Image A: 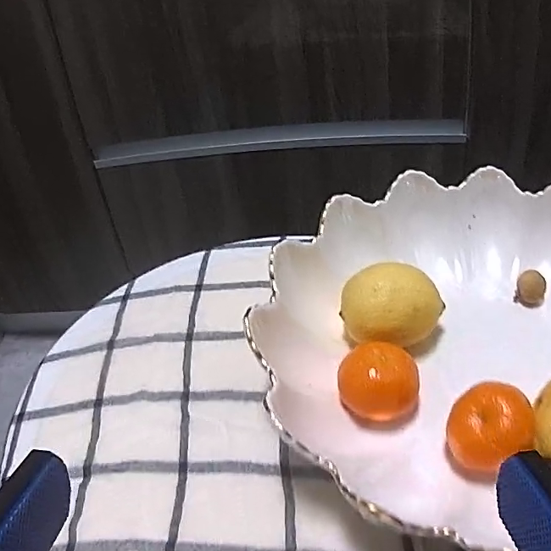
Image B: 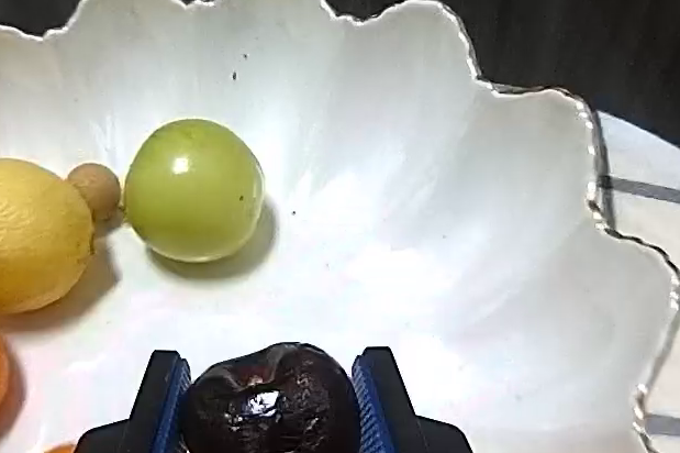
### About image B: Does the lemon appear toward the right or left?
left

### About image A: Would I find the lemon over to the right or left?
right

